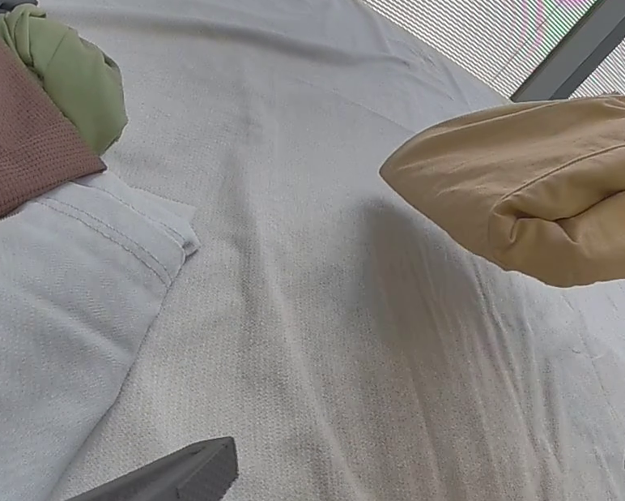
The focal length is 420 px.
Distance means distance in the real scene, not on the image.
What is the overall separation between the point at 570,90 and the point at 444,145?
126.9 centimetres

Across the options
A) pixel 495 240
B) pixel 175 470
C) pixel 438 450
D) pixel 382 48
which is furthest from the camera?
pixel 382 48

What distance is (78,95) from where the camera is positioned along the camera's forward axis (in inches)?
9.20

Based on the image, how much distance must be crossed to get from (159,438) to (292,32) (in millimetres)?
542

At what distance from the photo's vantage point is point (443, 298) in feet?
1.152

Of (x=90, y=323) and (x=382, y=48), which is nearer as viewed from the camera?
(x=90, y=323)

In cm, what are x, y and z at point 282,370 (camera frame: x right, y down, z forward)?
(-1.8, 6.8, 24.0)

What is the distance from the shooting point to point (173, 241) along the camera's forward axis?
0.783 feet

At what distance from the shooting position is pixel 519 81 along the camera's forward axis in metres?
1.284

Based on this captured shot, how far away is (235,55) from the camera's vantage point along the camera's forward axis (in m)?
0.435

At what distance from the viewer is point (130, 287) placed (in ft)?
0.680

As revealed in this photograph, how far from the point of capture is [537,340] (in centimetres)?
37.6

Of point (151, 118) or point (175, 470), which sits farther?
point (151, 118)

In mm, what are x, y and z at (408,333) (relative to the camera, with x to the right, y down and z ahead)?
(70, 63, 307)

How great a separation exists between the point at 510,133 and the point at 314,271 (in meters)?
0.170

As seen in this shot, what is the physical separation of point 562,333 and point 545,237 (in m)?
0.268

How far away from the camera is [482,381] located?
1.013ft

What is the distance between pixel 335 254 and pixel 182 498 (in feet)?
0.826

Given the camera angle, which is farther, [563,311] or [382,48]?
[382,48]

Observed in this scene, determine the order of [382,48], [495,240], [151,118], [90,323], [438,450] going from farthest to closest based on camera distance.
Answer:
[382,48]
[151,118]
[438,450]
[495,240]
[90,323]

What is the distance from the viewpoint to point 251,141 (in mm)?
360

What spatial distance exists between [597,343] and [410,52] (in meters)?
0.721

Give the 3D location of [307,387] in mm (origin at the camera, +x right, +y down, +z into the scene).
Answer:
(-5, 78, 240)
